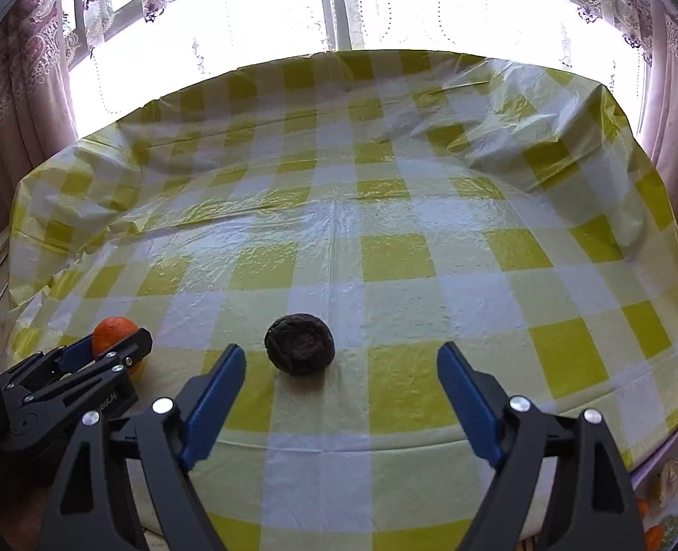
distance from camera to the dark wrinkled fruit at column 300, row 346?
about 6.2 inches
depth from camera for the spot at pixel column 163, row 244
about 11.6 inches
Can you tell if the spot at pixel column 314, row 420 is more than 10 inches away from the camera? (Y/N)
N
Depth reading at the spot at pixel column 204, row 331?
about 7.7 inches
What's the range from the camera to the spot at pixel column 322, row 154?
about 15.7 inches
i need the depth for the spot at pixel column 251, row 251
about 10.1 inches
